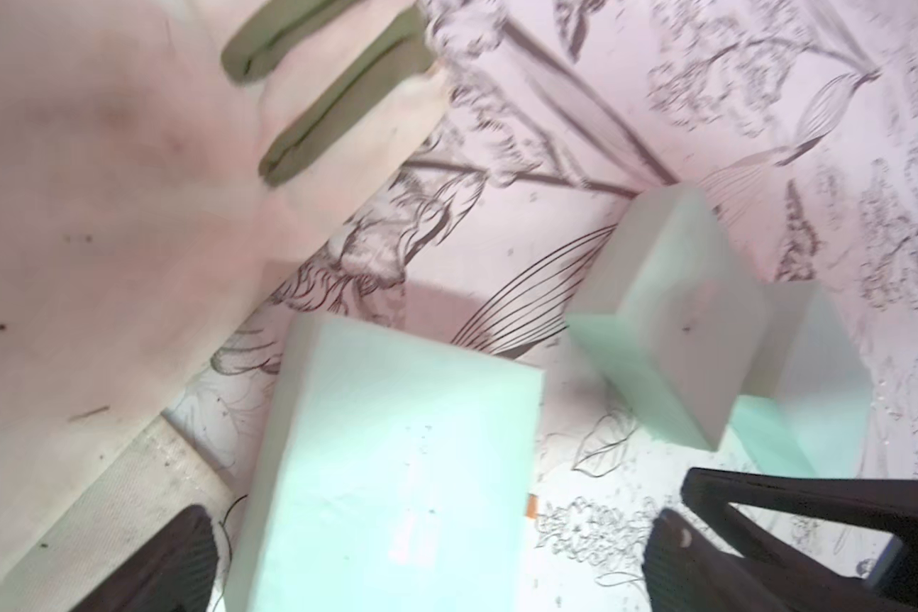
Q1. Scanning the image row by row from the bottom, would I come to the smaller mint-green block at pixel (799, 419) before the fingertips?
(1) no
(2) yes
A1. (1)

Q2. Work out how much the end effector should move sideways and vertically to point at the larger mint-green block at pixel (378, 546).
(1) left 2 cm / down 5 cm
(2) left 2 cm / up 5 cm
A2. (1)

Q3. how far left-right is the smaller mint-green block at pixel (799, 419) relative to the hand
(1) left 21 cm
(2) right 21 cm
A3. (2)

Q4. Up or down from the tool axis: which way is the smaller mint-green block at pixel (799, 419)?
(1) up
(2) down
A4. (2)

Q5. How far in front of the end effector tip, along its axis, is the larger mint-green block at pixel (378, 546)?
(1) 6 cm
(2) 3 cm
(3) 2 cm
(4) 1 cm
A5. (2)

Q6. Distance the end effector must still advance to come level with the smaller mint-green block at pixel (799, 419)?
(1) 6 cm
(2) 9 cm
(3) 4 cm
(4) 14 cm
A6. (4)

